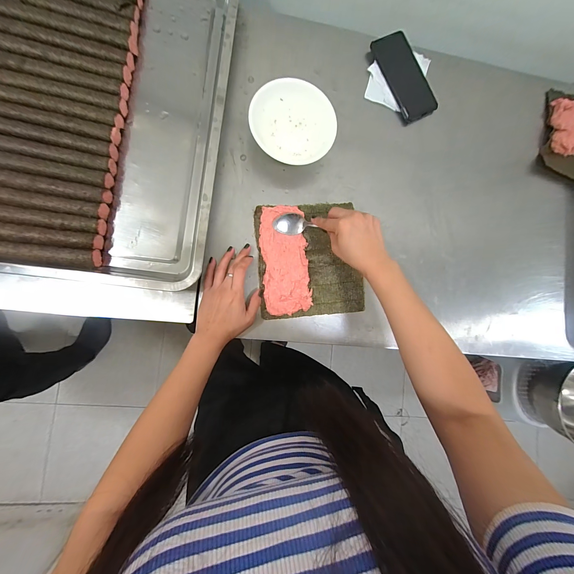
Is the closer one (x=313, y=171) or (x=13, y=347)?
(x=313, y=171)

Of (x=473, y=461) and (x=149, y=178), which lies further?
(x=149, y=178)

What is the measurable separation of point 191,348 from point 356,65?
0.595 meters

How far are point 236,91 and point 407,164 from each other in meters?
0.348

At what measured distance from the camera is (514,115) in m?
0.543

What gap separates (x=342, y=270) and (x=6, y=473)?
1.522 m

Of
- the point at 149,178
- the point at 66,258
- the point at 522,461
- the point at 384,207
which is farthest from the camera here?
the point at 384,207

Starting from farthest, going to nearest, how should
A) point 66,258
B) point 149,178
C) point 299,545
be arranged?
point 149,178 → point 66,258 → point 299,545

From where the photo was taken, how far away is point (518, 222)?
1.715 ft

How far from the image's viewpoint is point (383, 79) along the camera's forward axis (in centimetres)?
50.2

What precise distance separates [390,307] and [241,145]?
1.223 ft

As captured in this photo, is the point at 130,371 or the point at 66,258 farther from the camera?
the point at 130,371

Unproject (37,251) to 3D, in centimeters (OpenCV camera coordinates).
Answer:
(-36.2, -5.2, 37.6)

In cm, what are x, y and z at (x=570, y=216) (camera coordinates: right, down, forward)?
(61.6, -15.3, 56.3)

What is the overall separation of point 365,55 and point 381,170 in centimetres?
22.7

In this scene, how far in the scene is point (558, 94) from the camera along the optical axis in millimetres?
557

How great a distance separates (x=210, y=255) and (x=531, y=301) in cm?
63.8

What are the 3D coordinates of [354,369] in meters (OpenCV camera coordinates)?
(0.327, 0.398, 1.248)

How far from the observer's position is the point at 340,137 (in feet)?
1.585

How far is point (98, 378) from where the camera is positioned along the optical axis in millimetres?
1095

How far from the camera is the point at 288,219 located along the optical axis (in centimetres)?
43.3

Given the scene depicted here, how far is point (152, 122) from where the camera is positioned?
442mm

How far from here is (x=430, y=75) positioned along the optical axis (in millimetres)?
517
